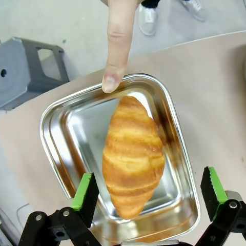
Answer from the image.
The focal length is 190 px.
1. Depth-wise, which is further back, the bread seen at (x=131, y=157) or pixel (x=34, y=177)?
Pixel (x=34, y=177)
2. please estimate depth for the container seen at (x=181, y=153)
Around 7 in
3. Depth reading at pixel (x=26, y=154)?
Around 9 in
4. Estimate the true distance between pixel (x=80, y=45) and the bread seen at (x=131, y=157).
Around 43 in
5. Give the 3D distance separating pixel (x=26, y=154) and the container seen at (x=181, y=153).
Around 8 in
